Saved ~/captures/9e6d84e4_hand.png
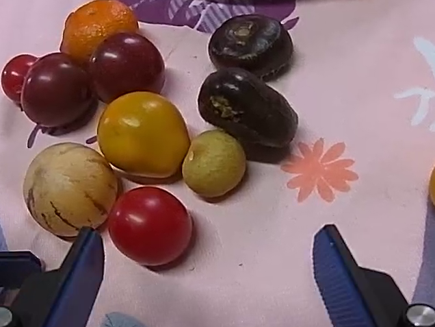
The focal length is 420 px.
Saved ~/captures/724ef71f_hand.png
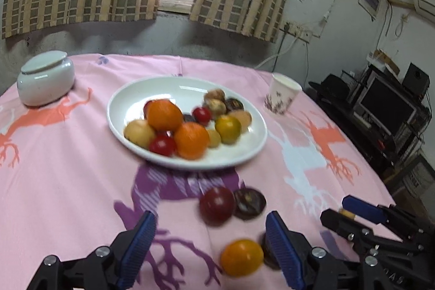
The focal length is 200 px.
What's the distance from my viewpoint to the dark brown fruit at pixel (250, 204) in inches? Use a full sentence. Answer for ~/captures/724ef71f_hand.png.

In camera coordinates, the dark brown fruit at pixel (250, 204) has a depth of 8 in.

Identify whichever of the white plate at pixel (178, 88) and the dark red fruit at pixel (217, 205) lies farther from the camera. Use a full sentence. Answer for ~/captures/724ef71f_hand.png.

Between the white plate at pixel (178, 88) and the dark red fruit at pixel (217, 205), the one lying at greater depth is the white plate.

